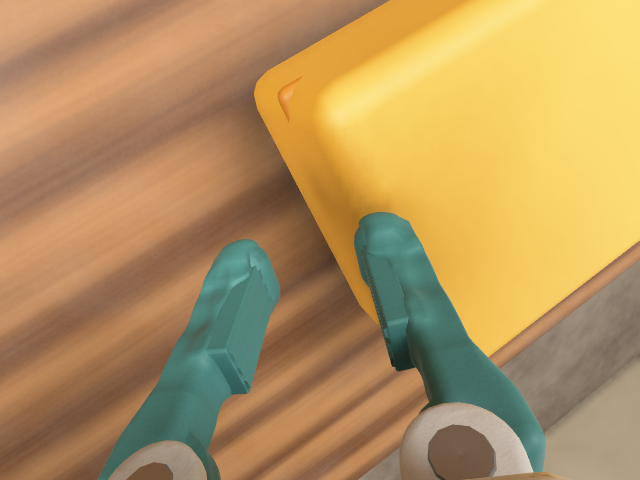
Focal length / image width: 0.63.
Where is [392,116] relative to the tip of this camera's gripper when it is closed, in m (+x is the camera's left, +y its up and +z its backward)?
(-0.024, 0.044, -0.004)

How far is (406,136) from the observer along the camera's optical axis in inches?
5.20

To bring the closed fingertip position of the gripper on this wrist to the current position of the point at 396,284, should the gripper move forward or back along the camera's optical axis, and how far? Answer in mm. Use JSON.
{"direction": "back", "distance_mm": 30}

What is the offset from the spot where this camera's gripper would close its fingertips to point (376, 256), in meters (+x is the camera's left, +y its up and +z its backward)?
(-0.016, 0.002, 0.020)

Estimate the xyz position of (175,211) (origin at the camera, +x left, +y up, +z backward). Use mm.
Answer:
(76, 15, -216)

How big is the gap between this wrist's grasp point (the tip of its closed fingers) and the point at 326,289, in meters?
0.158

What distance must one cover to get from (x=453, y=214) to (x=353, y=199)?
41 mm

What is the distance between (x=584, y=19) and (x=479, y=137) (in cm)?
5.5

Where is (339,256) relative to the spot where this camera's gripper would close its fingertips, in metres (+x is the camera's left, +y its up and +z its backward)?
(-0.012, -0.003, -0.099)

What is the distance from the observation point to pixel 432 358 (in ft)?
0.249

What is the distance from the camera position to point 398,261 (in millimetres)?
100

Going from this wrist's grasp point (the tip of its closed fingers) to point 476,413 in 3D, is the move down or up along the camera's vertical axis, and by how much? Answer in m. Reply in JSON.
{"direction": "down", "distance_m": 0.021}

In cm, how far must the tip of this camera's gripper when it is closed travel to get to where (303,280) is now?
14.7

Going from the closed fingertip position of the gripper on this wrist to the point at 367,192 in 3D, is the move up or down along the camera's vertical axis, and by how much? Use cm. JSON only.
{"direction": "up", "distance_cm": 2.2}

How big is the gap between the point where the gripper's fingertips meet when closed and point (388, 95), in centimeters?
5.4

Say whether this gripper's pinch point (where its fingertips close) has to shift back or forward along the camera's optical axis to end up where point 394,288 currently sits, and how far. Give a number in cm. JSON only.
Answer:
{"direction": "back", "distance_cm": 3.1}

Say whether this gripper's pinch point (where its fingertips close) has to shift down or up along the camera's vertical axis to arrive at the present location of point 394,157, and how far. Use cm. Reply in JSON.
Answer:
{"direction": "up", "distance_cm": 3.3}

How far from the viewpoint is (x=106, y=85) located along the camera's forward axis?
0.182 meters

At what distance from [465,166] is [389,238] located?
61 millimetres

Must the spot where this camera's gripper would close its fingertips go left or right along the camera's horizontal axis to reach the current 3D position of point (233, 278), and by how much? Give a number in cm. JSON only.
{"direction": "left", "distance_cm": 2.2}
